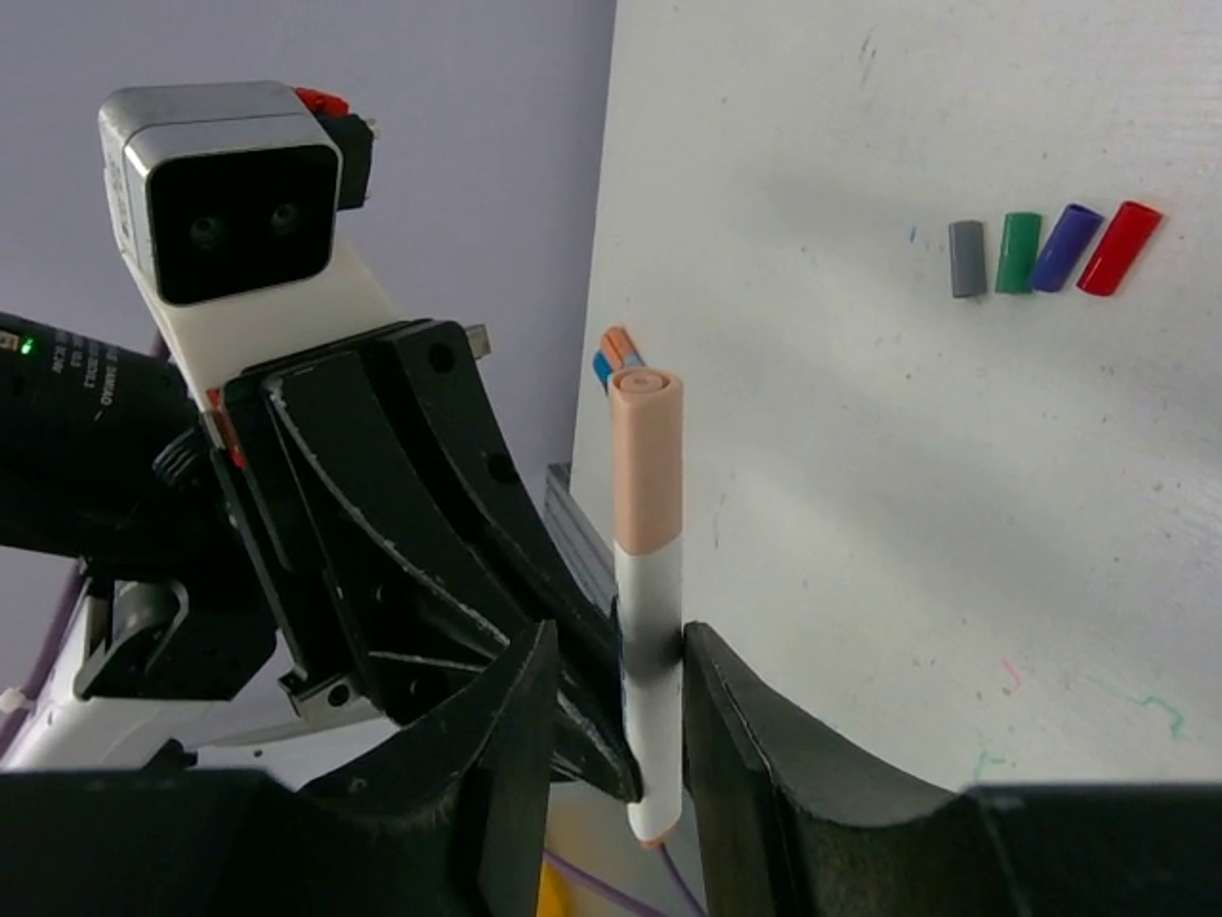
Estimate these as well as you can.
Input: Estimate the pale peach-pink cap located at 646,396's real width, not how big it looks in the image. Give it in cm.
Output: 1.1 centimeters.
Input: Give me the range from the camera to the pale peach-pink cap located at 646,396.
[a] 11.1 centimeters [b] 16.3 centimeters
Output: a
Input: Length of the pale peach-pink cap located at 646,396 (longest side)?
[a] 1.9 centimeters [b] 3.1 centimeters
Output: b
